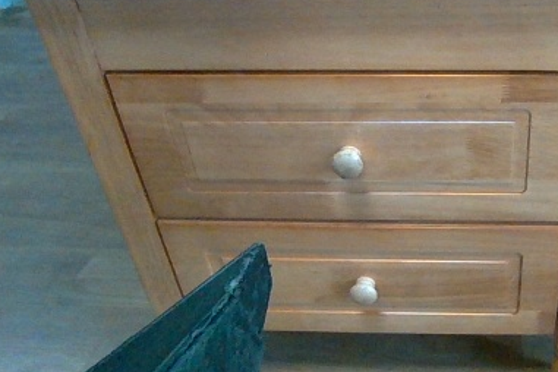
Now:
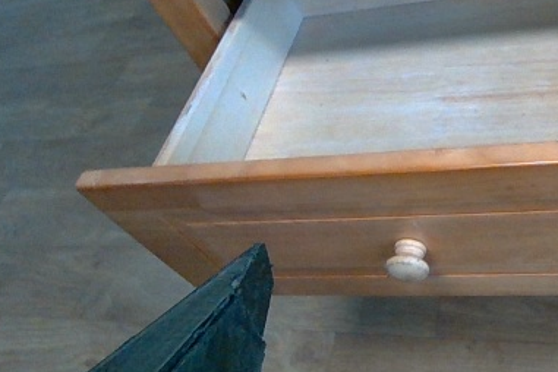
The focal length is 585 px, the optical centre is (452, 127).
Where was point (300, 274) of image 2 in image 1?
hidden
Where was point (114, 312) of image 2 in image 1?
out of view
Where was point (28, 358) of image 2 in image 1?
out of view
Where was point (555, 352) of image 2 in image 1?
out of view
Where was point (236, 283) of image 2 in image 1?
on the gripper
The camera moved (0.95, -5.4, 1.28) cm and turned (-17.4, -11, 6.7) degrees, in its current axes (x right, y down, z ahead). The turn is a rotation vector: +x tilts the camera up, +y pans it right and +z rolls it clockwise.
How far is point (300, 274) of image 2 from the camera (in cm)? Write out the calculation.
In image 1: hidden, so can't triangulate
Depth ~ 38.7 cm
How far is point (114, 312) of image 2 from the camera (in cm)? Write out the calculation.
In image 1: out of view, so can't triangulate
Depth ~ 77.4 cm
